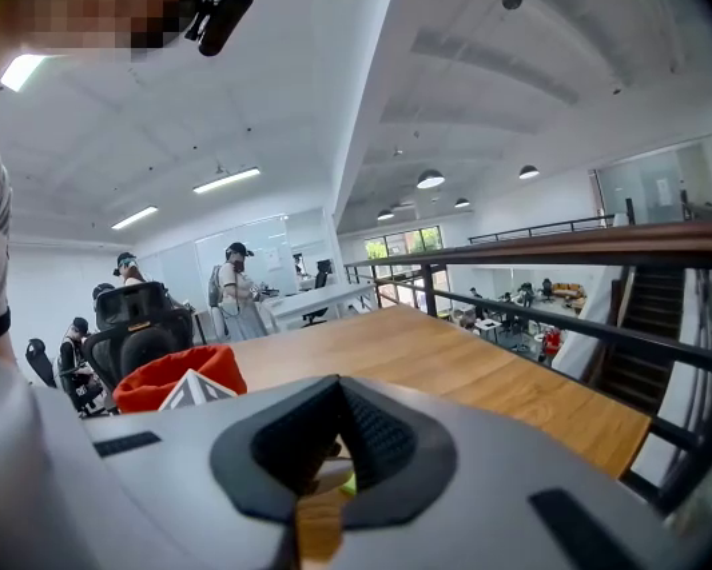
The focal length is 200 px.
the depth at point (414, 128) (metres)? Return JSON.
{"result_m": 3.35}
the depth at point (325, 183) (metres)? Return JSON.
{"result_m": 4.05}
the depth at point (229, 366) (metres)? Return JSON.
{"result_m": 0.24}
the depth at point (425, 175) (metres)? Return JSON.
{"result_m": 3.18}
